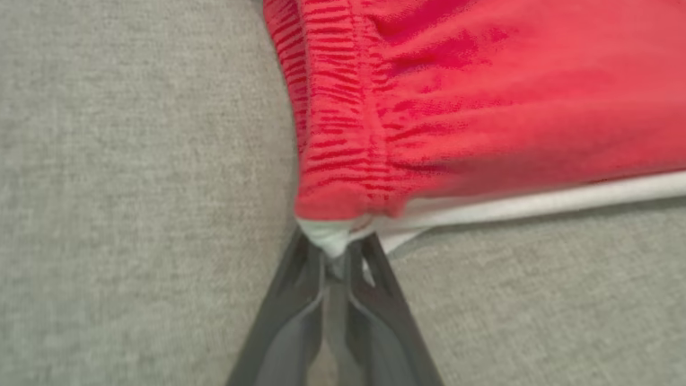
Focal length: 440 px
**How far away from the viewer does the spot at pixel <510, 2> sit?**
I'd say 15.3 cm.

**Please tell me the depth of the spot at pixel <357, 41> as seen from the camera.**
It's about 12.8 cm away.

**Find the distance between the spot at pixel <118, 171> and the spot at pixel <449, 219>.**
Approximately 8.0 cm.

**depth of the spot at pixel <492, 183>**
11.8 cm.

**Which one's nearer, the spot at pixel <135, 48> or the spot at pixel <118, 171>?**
The spot at pixel <118, 171> is closer to the camera.

